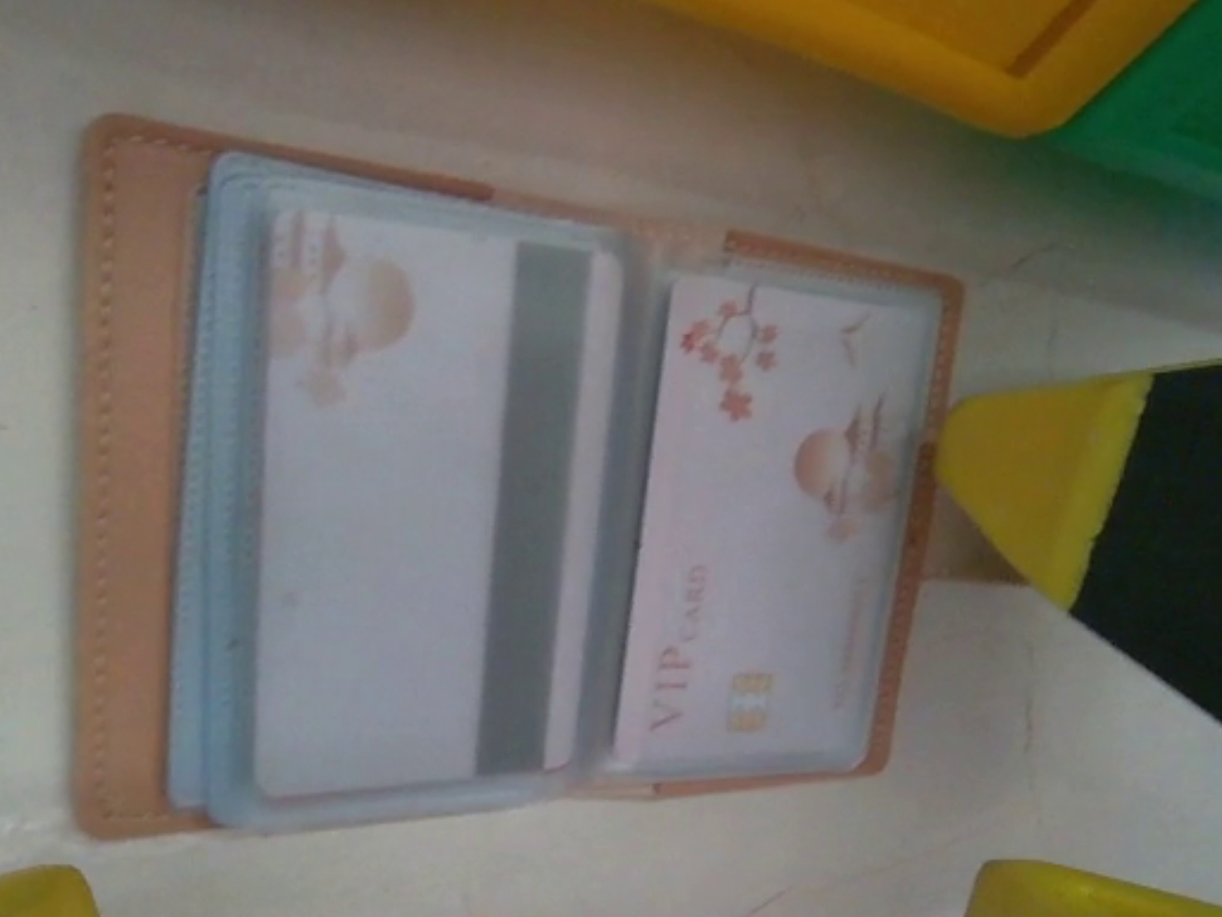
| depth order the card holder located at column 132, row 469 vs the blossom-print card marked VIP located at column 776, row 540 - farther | The blossom-print card marked VIP |
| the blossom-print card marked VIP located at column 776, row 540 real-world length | 0.09 metres |
